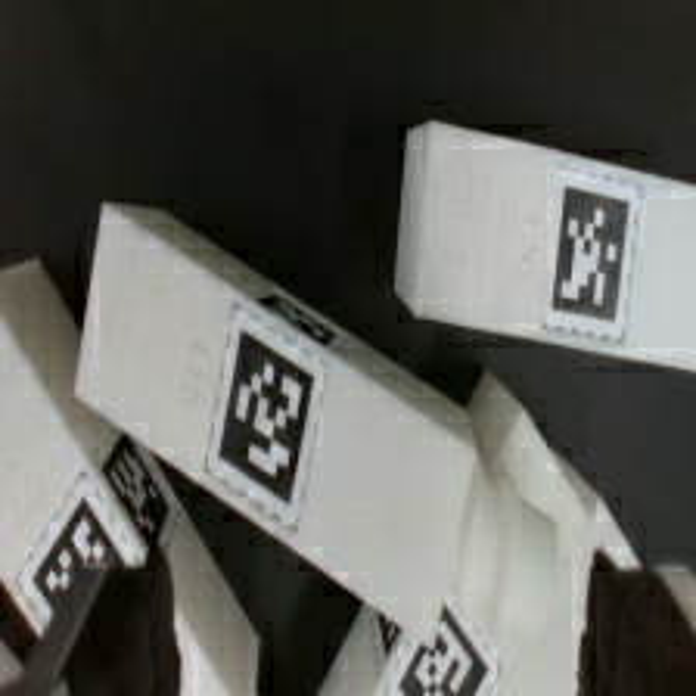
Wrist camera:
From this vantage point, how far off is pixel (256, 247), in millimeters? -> roughly 160 millimeters
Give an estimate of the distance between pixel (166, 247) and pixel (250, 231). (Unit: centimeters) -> roughly 3.8 centimeters
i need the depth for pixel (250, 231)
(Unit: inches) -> roughly 6.3 inches
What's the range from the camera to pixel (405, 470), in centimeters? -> roughly 12.0 centimeters
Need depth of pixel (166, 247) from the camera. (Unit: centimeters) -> roughly 12.4 centimeters
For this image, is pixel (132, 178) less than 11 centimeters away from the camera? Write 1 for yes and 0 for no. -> 0
